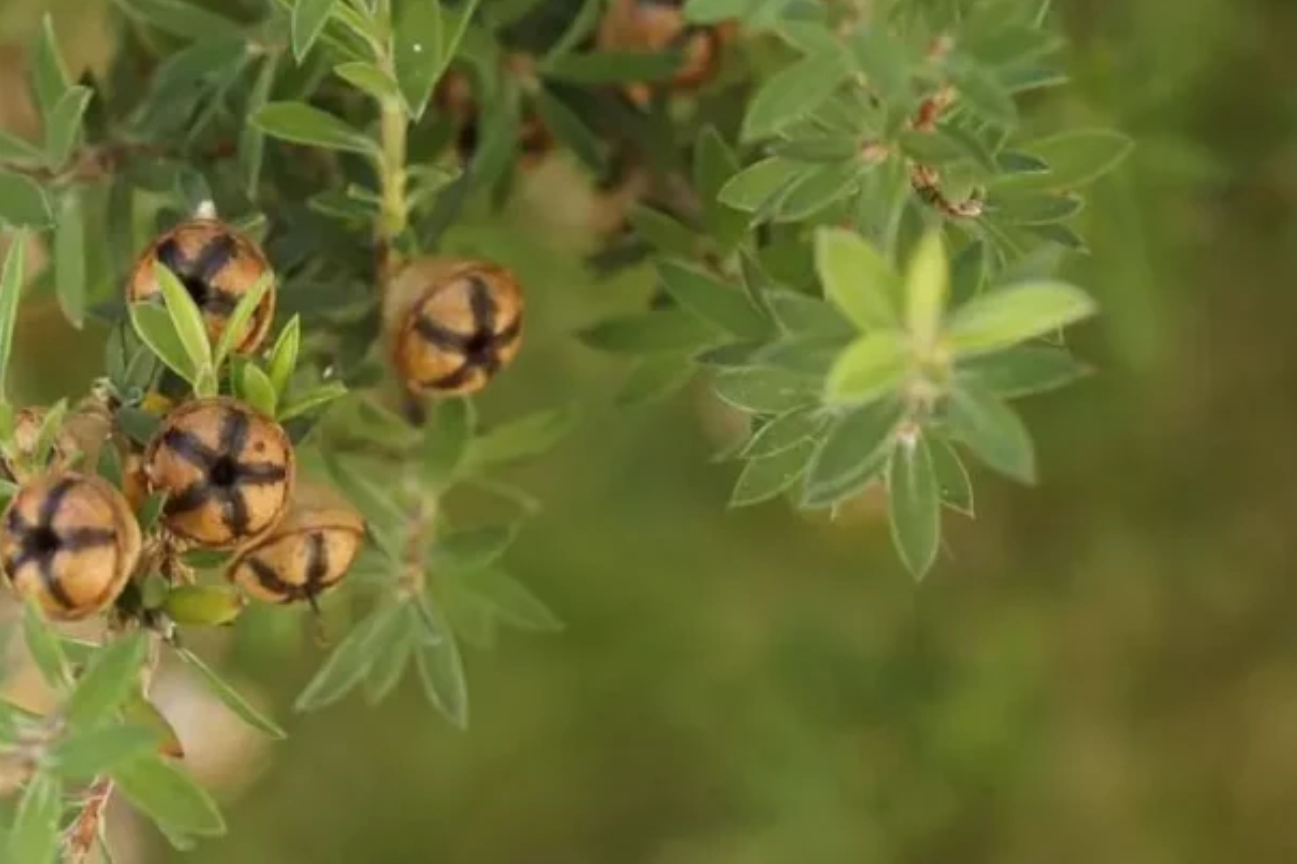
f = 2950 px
The cluster of seed capsule at pixel column 241, row 442 width? Tell me briefly.
Something like 0.9 in.

The brown seed capsule at pixel column 219, row 472 from the pointed leaf at pixel column 1017, row 316, distance? Tell me briefly.
Just about 1.8 in.

length the cluster of seed capsule at pixel column 241, row 442 please
Answer in a sentence.
I'd guess 1.4 in.

depth of the cluster of seed capsule at pixel column 241, row 442
Answer in a sentence.
The camera is 6.8 in from the cluster of seed capsule at pixel column 241, row 442.

I'd like the distance from the camera to the pointed leaf at pixel column 1017, row 316. Answer in a sentence.
Its depth is about 6.4 in.

